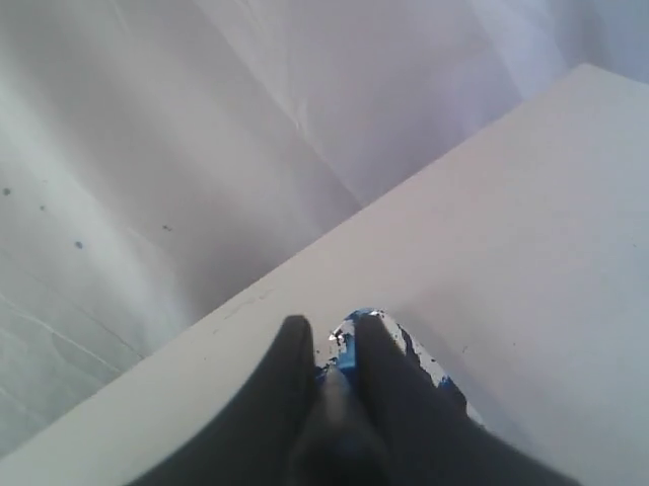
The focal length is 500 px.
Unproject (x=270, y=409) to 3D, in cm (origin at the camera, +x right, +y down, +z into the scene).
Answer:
(-0.8, 3.0, 7.9)

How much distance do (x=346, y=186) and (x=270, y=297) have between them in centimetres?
18.7

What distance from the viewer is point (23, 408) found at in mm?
781

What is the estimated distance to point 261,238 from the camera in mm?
692

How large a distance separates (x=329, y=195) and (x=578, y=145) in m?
0.31

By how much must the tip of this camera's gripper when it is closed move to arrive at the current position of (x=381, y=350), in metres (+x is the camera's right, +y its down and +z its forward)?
(0.010, -0.009, -0.023)

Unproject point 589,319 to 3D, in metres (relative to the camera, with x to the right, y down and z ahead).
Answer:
(0.180, 0.067, 0.341)

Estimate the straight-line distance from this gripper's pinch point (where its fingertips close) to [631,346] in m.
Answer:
0.27

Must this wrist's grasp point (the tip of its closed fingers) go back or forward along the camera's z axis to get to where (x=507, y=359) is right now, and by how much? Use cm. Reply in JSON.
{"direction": "forward", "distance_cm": 23.5}

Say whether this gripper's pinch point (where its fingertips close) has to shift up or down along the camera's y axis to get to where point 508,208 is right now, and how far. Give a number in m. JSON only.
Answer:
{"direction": "up", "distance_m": 0.046}

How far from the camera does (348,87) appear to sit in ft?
2.00

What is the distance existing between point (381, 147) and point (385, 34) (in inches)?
5.47

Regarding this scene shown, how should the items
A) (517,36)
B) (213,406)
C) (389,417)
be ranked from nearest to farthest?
(389,417) < (213,406) < (517,36)

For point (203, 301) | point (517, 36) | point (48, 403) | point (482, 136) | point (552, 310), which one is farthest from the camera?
point (48, 403)

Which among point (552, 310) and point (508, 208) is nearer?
point (552, 310)

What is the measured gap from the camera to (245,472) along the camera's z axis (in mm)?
62

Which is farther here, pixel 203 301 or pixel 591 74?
pixel 203 301

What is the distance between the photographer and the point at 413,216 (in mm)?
534

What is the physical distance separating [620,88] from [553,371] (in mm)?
307

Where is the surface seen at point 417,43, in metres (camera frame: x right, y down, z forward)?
(0.111, -0.212, 0.597)

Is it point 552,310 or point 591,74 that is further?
point 591,74

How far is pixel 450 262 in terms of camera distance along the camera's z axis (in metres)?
0.45

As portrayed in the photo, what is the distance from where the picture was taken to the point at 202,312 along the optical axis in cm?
73.7

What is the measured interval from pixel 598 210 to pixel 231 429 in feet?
1.32

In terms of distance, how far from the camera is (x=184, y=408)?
53.6cm

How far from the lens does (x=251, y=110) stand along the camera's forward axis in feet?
1.98

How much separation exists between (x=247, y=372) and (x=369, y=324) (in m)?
0.43
